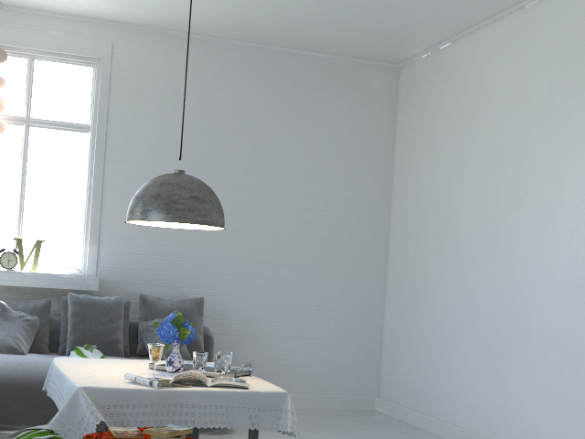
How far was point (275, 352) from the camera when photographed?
27.1ft

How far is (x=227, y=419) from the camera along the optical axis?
4.15 m

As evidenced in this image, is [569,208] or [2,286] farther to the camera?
[2,286]

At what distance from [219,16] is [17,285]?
10.1 feet

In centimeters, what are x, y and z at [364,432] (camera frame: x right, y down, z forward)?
(64, 190, 721)

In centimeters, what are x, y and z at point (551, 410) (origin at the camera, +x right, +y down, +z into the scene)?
(189, 139, 597)

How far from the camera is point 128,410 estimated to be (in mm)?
3981

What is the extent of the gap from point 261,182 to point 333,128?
3.20 feet

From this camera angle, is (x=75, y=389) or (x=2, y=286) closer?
(x=75, y=389)

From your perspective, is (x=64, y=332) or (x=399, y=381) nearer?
(x=64, y=332)

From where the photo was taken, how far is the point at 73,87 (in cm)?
776

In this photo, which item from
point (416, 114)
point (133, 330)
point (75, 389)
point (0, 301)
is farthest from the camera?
point (416, 114)

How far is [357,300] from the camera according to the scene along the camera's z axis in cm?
858

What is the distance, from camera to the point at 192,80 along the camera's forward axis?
809 cm

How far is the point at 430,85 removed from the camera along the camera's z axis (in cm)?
816

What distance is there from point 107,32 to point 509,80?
3751mm

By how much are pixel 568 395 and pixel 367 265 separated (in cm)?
313

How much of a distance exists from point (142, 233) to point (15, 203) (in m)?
1.22

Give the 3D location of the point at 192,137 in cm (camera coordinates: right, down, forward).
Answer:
(-100, -81, 806)

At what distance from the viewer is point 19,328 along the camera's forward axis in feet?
22.0

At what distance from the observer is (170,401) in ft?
13.3

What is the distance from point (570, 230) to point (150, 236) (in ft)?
12.7

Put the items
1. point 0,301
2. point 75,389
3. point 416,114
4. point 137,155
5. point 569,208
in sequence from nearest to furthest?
1. point 75,389
2. point 569,208
3. point 0,301
4. point 137,155
5. point 416,114
